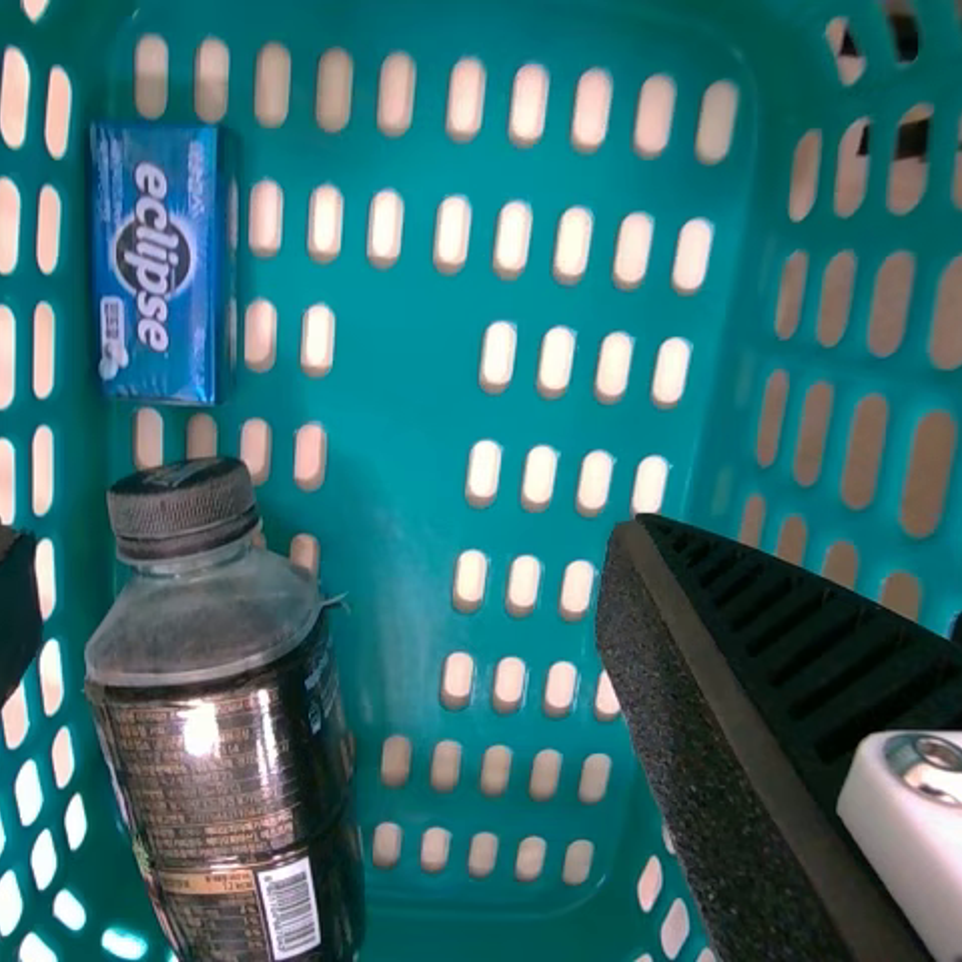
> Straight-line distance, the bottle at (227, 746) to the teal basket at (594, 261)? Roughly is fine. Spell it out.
Seven inches
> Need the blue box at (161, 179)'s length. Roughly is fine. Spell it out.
Three inches
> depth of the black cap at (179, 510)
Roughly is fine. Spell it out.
Eight inches
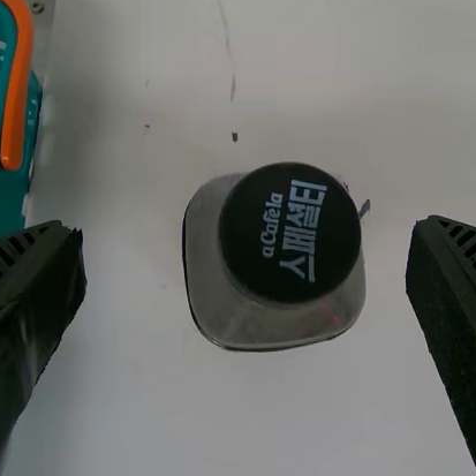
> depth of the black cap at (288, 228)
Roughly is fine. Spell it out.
Five inches
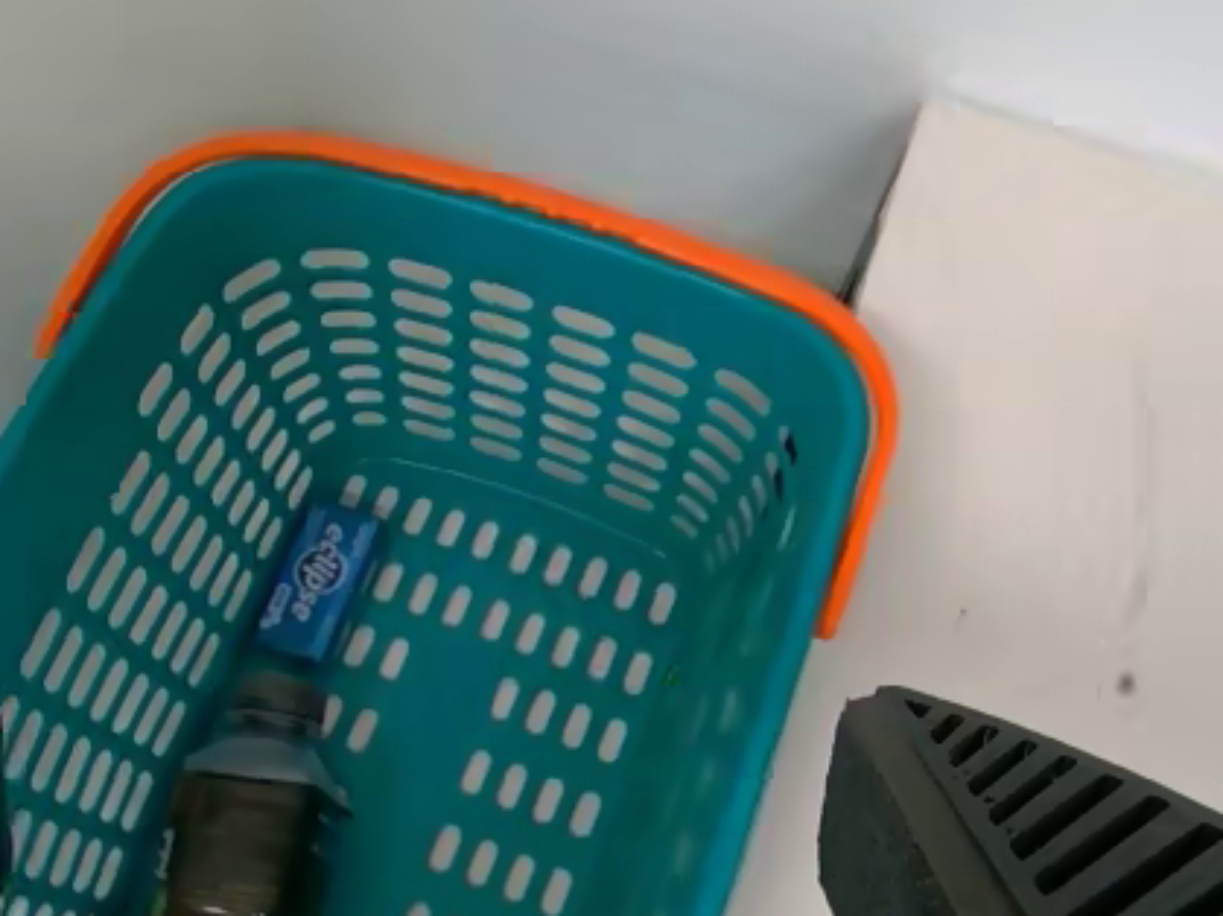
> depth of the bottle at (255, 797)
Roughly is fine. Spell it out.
Eighteen inches
